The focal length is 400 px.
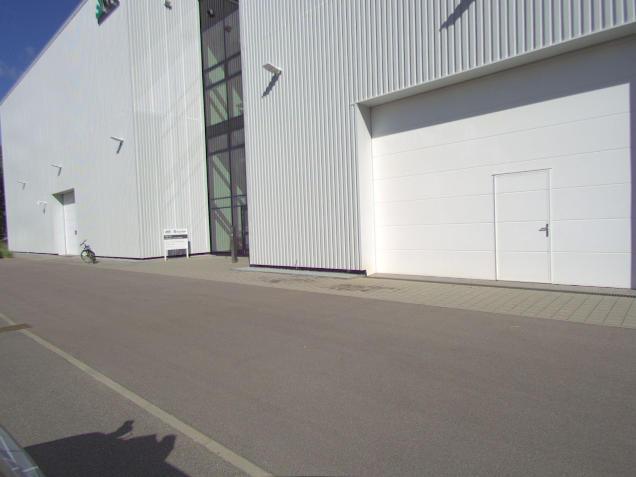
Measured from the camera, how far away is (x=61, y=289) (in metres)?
11.6

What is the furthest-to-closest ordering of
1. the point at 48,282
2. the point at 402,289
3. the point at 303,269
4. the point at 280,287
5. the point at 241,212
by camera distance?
the point at 241,212 → the point at 48,282 → the point at 303,269 → the point at 280,287 → the point at 402,289

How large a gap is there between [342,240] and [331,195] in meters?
1.24

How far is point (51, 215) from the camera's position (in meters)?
28.9

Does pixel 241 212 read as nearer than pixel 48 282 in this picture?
No

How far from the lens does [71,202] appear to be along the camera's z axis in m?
27.7

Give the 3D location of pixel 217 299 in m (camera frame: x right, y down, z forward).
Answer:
(-2.16, 1.27, 8.51)

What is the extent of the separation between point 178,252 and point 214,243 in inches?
85.2

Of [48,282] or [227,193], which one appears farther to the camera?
[227,193]

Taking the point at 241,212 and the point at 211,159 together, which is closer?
the point at 241,212

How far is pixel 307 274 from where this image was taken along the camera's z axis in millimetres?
11379

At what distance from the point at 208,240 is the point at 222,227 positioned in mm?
1076

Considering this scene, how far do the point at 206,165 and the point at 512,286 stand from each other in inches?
696

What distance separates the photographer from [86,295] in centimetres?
1020

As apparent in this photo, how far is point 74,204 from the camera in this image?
27.3 metres

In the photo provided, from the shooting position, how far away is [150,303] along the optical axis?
28.0 feet

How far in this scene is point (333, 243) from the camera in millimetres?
10866

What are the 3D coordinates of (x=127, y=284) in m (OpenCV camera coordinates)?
(-5.71, 1.34, 11.82)

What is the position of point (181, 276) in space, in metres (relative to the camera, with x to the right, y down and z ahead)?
(-4.51, 1.20, 13.02)

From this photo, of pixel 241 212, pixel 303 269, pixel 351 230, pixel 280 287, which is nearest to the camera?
pixel 280 287

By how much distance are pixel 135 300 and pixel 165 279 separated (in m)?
3.24

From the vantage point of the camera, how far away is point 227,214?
22.8 meters

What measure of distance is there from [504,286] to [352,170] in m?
4.50
